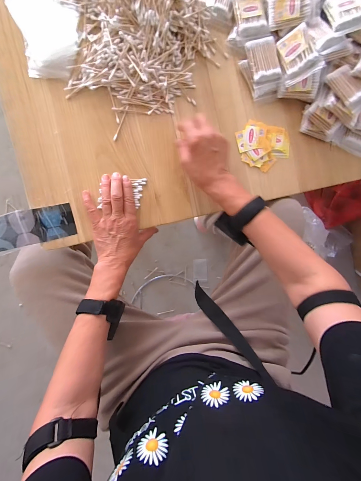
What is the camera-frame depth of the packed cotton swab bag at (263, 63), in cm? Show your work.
Edge pixels: (258, 39), (268, 81)
Actual size across the view: about 8.7 cm
Size in the image = sqrt((268 - 258)^2 + (81 - 39)^2) = 43 px
Focal length: about 220 px
Distance = focal length * actual size / size in the image = 220 * 8.7 / 43 = 44.5 cm
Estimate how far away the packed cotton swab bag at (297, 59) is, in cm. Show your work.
Edge pixels: (286, 35), (306, 77)
Actual size across the view: about 9.0 cm
Size in the image = sqrt((306 - 286)^2 + (77 - 35)^2) = 47 px
Distance = focal length * actual size / size in the image = 220 * 9.0 / 47 = 42.1 cm
